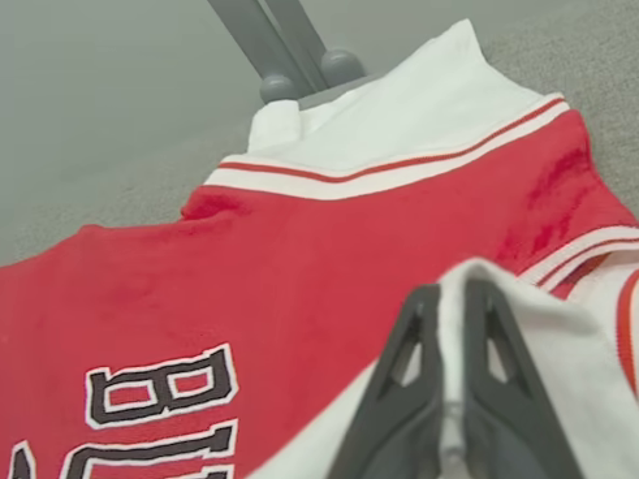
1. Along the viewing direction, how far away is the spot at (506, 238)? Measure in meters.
Its depth is about 0.200 meters.
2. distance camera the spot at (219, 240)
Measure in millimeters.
The camera is 272 millimeters from the spot at (219, 240).
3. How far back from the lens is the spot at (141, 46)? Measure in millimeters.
Somewhere near 675 millimeters.
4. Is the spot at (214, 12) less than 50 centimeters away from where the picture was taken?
no
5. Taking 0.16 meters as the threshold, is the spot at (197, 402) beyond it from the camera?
yes
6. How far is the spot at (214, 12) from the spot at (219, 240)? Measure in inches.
It's about 17.0 inches.
